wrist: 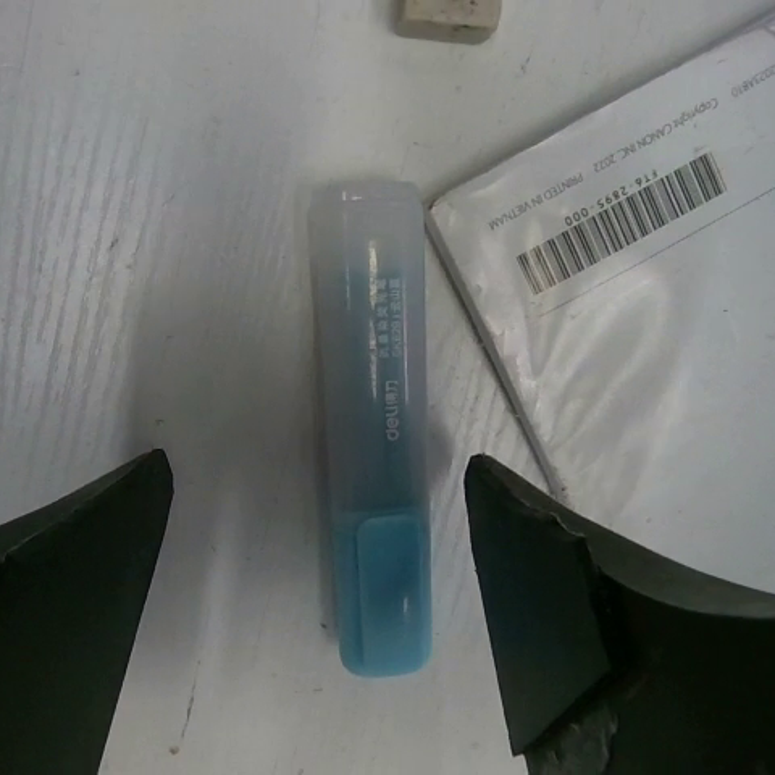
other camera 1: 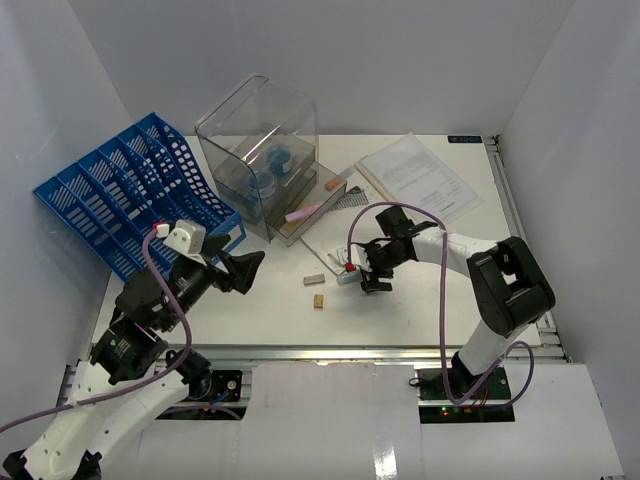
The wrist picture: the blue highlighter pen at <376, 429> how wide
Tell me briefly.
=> For the blue highlighter pen at <376, 429>, the width is 24 millimetres.
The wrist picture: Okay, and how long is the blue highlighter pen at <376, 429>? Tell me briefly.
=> The length of the blue highlighter pen at <376, 429> is about 115 millimetres.
